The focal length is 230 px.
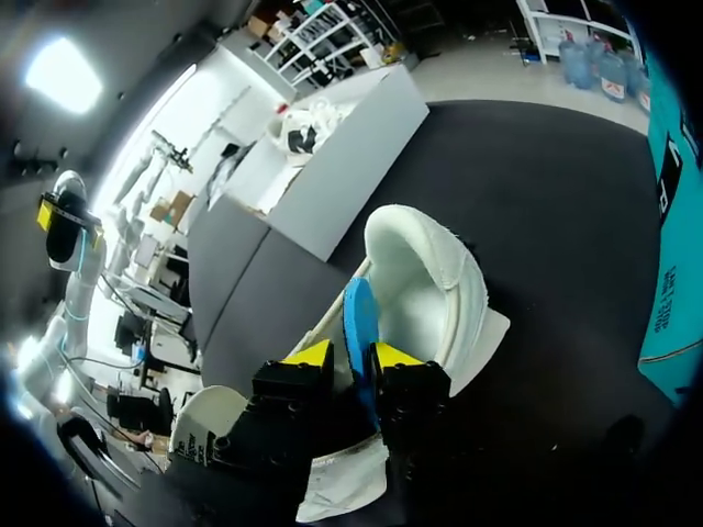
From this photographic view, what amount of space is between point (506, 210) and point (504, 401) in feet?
0.527

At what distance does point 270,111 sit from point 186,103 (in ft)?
5.740

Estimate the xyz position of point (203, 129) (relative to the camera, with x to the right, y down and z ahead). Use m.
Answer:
(-2.749, -2.387, 3.123)

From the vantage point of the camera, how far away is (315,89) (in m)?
3.816

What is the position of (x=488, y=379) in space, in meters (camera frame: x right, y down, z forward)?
(0.097, 0.087, 0.131)

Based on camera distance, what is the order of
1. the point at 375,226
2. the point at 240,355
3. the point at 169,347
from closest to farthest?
the point at 375,226, the point at 240,355, the point at 169,347

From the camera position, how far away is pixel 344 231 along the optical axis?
0.931 ft

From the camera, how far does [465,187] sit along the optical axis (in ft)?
0.701

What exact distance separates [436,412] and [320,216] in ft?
0.744

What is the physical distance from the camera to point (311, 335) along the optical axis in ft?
0.425

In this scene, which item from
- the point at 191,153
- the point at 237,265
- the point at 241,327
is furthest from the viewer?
the point at 191,153

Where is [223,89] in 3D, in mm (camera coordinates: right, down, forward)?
(-2434, -3175, 2975)

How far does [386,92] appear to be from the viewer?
24.5 centimetres

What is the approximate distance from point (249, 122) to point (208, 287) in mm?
4325

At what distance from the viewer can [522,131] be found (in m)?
0.191

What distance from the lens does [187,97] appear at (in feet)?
8.636

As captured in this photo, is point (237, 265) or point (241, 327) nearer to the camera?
point (241, 327)

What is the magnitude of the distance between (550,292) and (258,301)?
37.7 centimetres

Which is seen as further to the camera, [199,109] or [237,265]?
[199,109]

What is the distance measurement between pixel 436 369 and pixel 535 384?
0.109 meters

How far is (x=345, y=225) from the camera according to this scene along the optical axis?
0.282m

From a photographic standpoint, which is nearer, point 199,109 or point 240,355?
point 240,355

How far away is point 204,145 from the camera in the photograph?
9.955 feet
